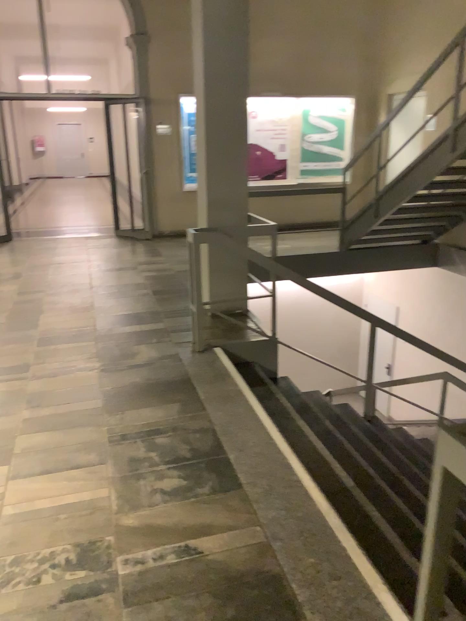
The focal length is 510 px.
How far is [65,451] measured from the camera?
2.59m

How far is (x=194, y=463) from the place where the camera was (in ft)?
8.17

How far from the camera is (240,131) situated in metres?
4.22

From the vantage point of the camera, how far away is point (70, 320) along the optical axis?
4.52m

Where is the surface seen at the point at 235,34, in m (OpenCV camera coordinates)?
(0.03, -2.10, 3.99)

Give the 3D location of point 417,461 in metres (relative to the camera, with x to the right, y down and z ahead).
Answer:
(1.30, 1.10, 3.60)

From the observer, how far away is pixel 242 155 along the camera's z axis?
4312 millimetres

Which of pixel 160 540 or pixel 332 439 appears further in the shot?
pixel 332 439

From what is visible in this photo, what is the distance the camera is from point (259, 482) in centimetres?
234

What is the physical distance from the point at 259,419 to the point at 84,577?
1305 mm

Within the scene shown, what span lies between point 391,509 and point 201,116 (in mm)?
3283

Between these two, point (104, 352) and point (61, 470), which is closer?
point (61, 470)

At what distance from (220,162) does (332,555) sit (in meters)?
3.23

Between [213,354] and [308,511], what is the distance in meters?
1.76

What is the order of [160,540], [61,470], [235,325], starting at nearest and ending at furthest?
[160,540]
[61,470]
[235,325]

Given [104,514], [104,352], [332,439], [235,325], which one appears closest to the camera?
[104,514]

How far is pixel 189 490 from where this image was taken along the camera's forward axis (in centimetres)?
230

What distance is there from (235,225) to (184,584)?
3.12 m

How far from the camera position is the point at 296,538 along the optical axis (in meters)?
2.01

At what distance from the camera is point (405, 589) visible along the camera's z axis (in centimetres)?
190

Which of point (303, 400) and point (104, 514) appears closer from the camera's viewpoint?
point (104, 514)

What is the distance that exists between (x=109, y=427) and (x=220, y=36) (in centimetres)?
306

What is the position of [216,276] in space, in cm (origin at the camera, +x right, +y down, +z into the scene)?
(-14, -23, 442)
